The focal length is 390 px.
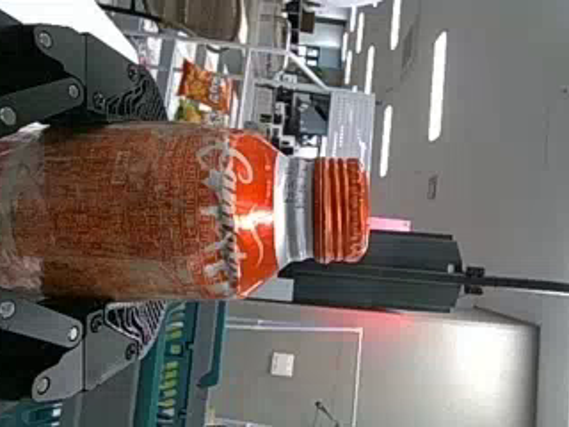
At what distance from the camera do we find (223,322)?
0.567 m

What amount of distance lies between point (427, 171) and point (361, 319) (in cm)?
285.0

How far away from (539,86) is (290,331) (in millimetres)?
2364

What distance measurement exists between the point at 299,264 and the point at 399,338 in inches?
43.60

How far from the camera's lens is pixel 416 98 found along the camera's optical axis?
5362mm

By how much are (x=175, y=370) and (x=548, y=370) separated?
2.436 m

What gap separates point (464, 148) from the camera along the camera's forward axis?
363.1 cm

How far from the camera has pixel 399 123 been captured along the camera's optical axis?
6.111 meters

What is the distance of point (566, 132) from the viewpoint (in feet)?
7.325

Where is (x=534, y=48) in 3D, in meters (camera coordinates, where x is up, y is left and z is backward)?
(1.196, -1.811, -2.659)

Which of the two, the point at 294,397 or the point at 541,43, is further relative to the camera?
the point at 541,43

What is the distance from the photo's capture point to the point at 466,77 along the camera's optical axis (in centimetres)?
378.7

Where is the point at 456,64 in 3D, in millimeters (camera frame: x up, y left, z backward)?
(1637, -1888, -4105)

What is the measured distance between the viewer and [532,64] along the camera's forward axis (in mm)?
2655

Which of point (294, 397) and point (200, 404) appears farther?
point (294, 397)

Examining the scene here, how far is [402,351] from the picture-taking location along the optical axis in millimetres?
2267

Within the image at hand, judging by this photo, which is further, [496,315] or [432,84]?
[432,84]

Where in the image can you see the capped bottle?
[136, 209]
